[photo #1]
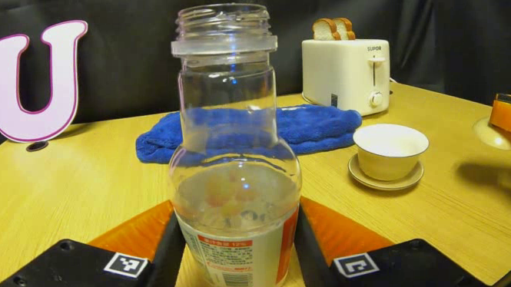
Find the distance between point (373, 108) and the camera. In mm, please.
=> Point (373, 108) lies at roughly 431 millimeters from the camera.
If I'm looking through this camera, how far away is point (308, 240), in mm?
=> The depth of point (308, 240) is 106 millimeters.
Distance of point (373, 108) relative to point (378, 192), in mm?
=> In the real scene, point (378, 192) and point (373, 108) are separated by 252 millimeters, point to point.
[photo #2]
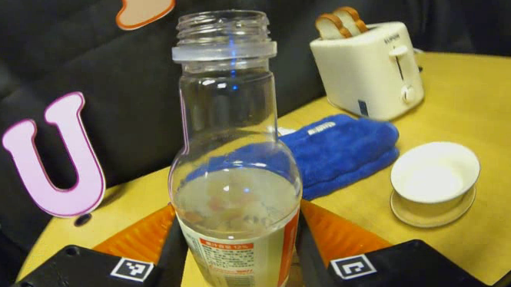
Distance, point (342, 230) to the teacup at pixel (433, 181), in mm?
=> The distance of point (342, 230) from the teacup at pixel (433, 181) is about 125 millimeters.
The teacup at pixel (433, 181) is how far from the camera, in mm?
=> From the lens, the teacup at pixel (433, 181) is about 163 millimeters away.
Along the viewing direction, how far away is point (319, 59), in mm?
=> The z-distance from the camera to point (319, 59) is 416 millimeters.
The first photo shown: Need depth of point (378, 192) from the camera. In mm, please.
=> Along the camera's viewing axis, point (378, 192) is 239 millimeters out.
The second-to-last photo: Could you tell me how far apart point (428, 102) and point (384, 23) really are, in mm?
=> Measured point to point, point (428, 102) and point (384, 23) are 299 millimeters apart.
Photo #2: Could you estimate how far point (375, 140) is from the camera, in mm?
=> The estimated depth of point (375, 140) from the camera is 261 millimeters.
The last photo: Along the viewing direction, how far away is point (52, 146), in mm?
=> From where the picture was taken, point (52, 146) is about 415 millimeters away.
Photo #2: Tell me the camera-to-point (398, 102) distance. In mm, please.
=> The z-distance from the camera to point (398, 102) is 310 millimeters.
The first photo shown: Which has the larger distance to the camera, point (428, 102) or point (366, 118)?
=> Depth comparison of point (428, 102) and point (366, 118): the farther is point (428, 102).
